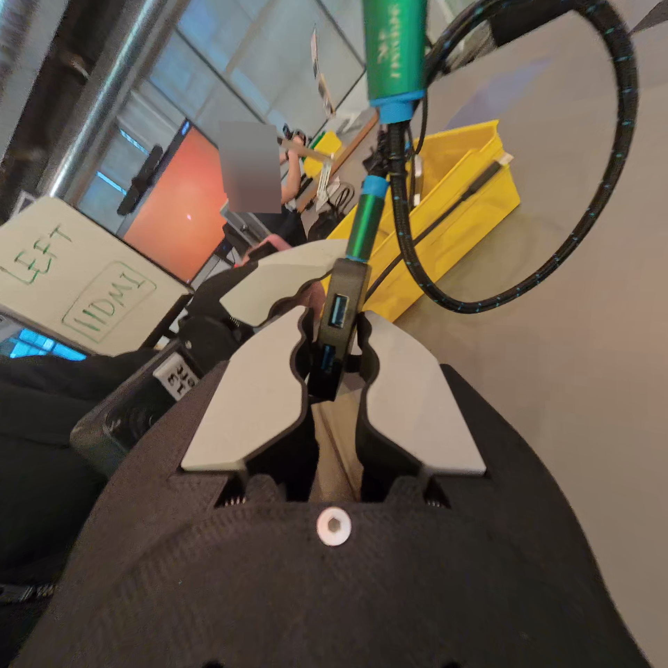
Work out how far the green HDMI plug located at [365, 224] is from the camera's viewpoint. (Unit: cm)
11.3
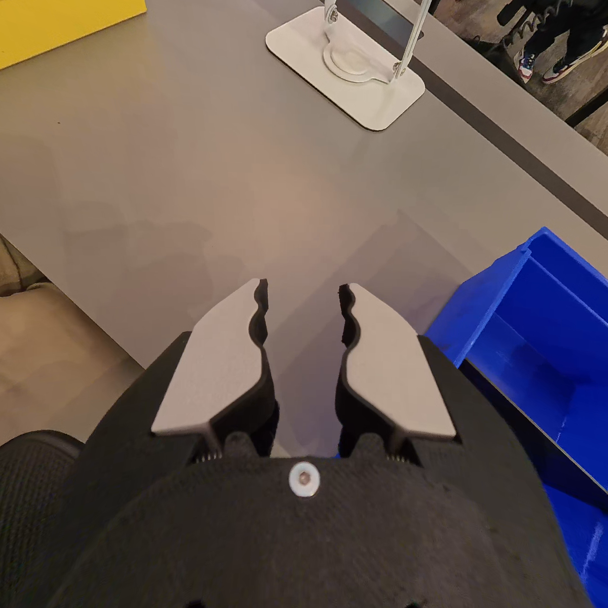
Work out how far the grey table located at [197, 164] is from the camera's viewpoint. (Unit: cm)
29.9
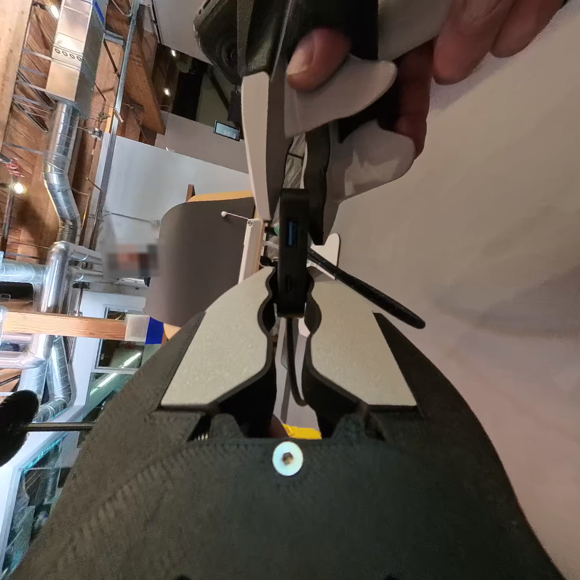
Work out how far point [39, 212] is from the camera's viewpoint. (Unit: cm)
333.0
